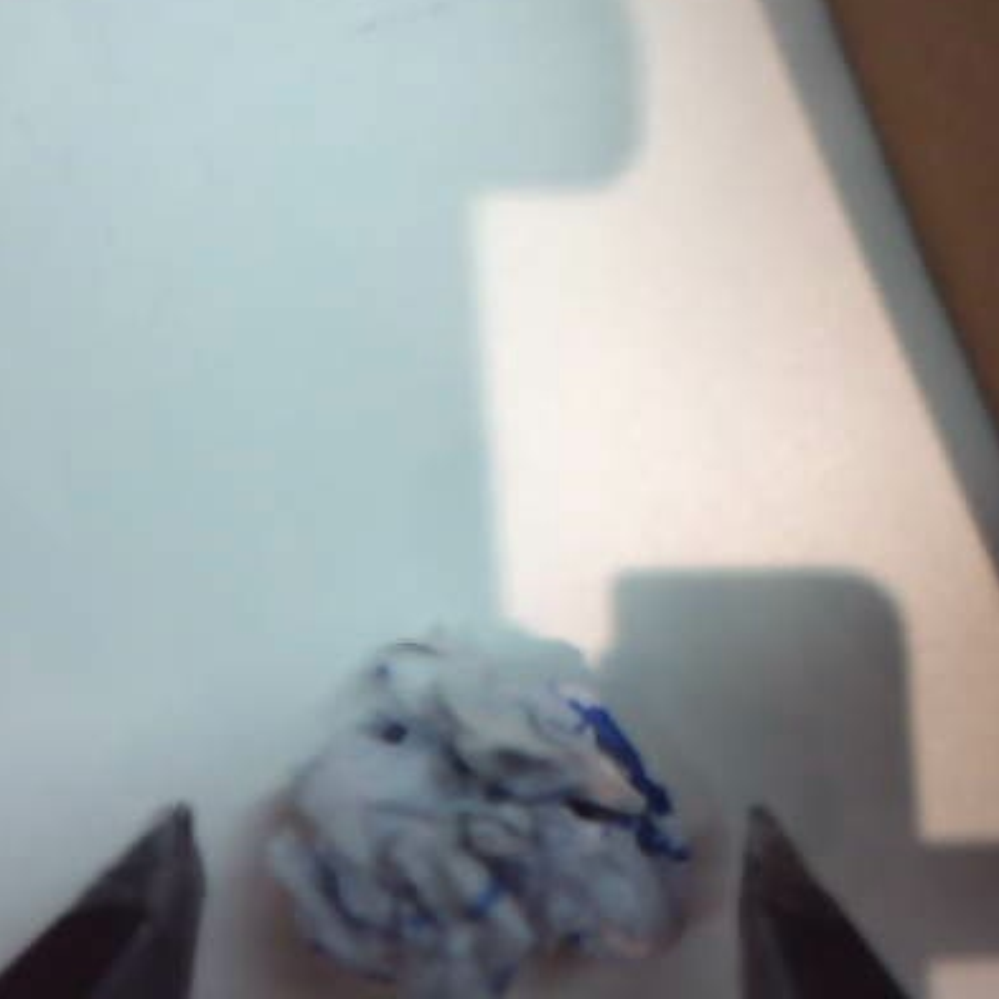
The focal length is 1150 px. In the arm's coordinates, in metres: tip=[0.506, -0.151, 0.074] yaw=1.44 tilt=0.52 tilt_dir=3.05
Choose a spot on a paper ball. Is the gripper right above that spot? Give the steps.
Paper ball: at (486, 809)
Going straight down, the gripper lands at: (490, 779)
Gap right in the picture ~ 0.000 m
Gap up in the picture ~ -0.003 m
Picture right, in the arm's axes = (cos(yaw), sin(yaw)) = (cos(1.44), sin(1.44)) = (0.130, 0.991)
Picture up, in the arm's axes = (-sin(yaw), cos(yaw)) = (-0.991, 0.130)
Move = gap right * picture right + gap up * picture up = 0.000 * (0.130, 0.991) + (-0.003) * (-0.991, 0.130) = (0.003, 0.000) m
Goal = tip + move = (0.506, -0.151) + (0.003, 0.000) = (0.509, -0.151) m
Distance to move = sqrt(0.003**2 + 0.000**2) = 0.003 m
Lined up (within 0.02 m)? 0.003 < 0.02, so yes
